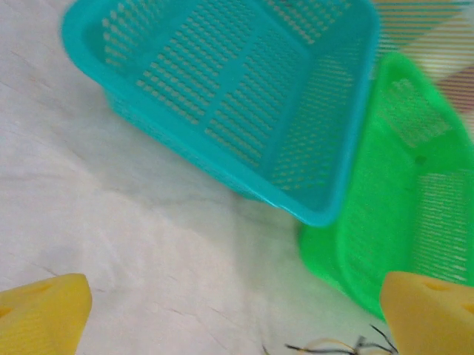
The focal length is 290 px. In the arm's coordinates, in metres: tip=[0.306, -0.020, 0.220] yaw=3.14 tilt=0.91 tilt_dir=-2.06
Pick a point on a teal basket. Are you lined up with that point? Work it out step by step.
Teal basket: at (250, 86)
Going straight down, the gripper lands at: (115, 279)
Offset right in the picture ≈ 0.141 m
Offset up in the picture ≈ 0.241 m
Picture right, in the arm's axes = (cos(yaw), sin(yaw)) = (cos(3.14), sin(3.14)) = (-1.000, 0.002)
Picture up, in the arm's axes = (-sin(yaw), cos(yaw)) = (-0.002, -1.000)
Move = offset right × picture right + offset up × picture up = 0.141 × (-1.000, 0.002) + 0.241 × (-0.002, -1.000) = (-0.141, -0.241) m
Goal = tip + move = (0.306, -0.020) + (-0.141, -0.241) = (0.165, -0.261) m
Length of the move = √((-0.141)² + (-0.241)²) = 0.279 m
Lined up (within 0.02 m)? 0.279 ≥ 0.02, so no
